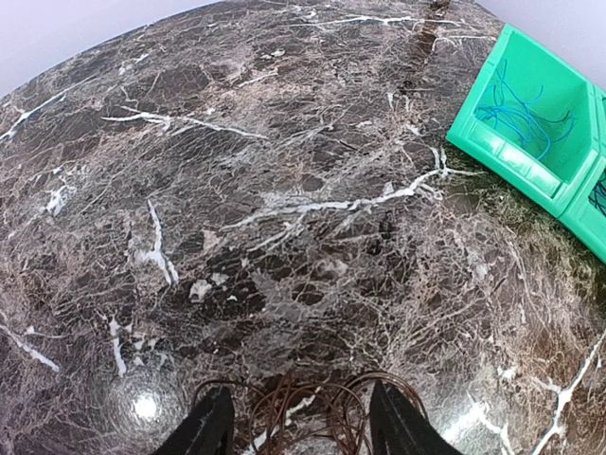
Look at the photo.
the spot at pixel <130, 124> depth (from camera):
26.4 cm
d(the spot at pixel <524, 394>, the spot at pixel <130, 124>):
39.6 cm
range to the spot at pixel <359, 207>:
23.4 cm
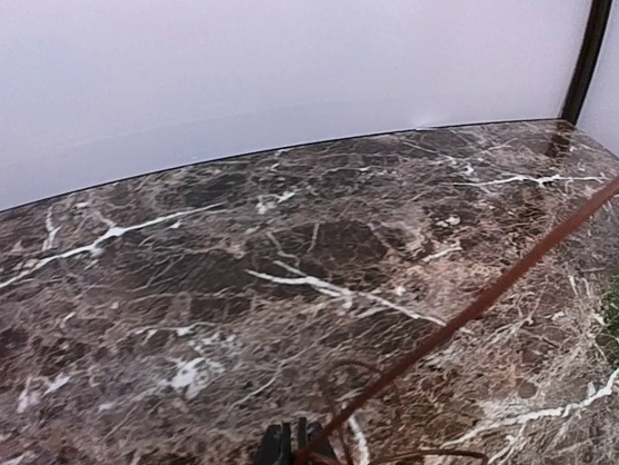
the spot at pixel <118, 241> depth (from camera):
30.0 cm
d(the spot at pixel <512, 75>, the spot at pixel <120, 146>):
58.7 cm
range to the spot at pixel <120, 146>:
37.9 cm
